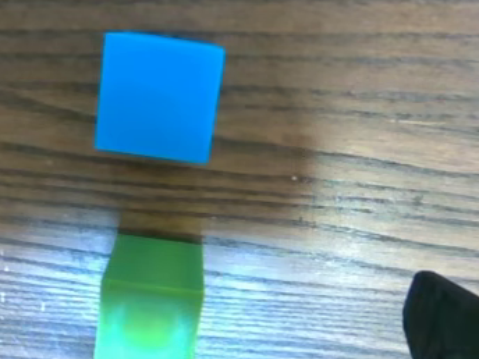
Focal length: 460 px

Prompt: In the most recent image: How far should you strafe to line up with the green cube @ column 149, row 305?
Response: The left-right offset of the green cube @ column 149, row 305 with respect to the end effector is 7mm to the left.

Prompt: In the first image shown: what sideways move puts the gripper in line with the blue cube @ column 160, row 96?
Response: Seen from the wrist camera, the blue cube @ column 160, row 96 is offset from the fingertips by 4mm to the left.

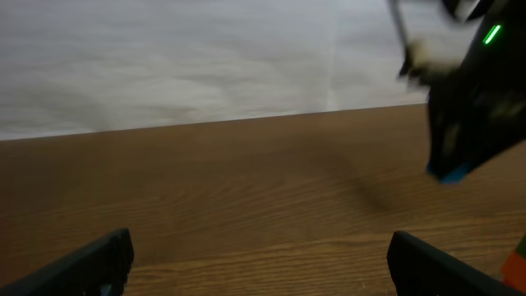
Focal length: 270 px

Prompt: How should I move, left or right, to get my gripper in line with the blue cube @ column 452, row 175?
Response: For alignment with the blue cube @ column 452, row 175, the direction of travel is right.

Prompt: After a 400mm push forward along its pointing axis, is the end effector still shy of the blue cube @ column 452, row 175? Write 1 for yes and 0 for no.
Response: 0

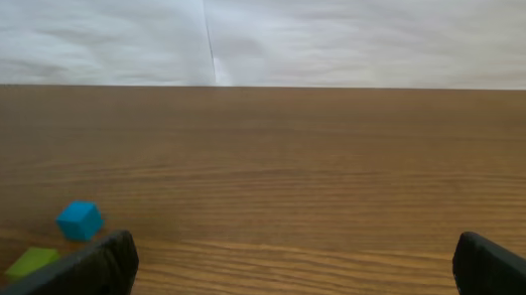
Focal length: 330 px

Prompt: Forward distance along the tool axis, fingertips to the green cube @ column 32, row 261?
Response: The fingertips would come level with the green cube @ column 32, row 261 after a forward move of 121mm.

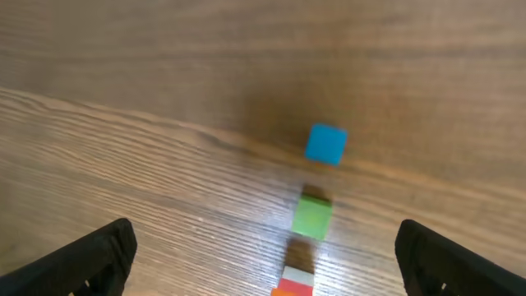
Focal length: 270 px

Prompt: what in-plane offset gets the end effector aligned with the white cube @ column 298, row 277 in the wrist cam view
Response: You point straight at the white cube @ column 298, row 277 after moving 28mm to the right and 117mm down.

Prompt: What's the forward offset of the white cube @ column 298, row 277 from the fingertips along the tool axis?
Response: The forward offset of the white cube @ column 298, row 277 from the gripper's fingertips along the approach axis is 68mm.

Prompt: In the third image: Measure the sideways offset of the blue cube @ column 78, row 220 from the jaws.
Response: To be in line with the blue cube @ column 78, row 220, the fingertips should slide 212mm to the left.

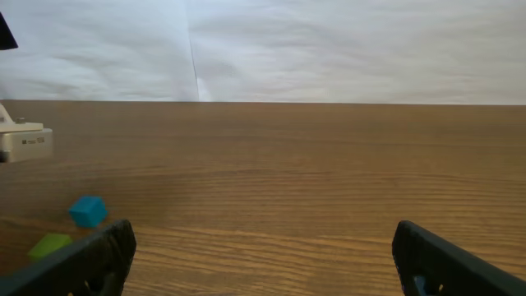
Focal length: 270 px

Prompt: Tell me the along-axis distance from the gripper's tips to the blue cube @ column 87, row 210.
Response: For the fingertips to be even with the blue cube @ column 87, row 210, the arm must advance 170mm.

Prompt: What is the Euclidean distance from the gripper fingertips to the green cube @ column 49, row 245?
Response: From the fingertips, the distance to the green cube @ column 49, row 245 comes to 290mm.

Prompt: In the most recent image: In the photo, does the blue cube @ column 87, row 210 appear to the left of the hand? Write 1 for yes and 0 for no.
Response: 1

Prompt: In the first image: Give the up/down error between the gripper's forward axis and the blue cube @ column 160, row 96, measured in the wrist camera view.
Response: To line the gripper up with the blue cube @ column 160, row 96 in its own frame, it must move 38mm up.

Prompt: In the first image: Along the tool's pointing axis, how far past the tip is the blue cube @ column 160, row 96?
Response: Measured along the approach axis, the fingertips are short of the blue cube @ column 160, row 96 by 22mm.

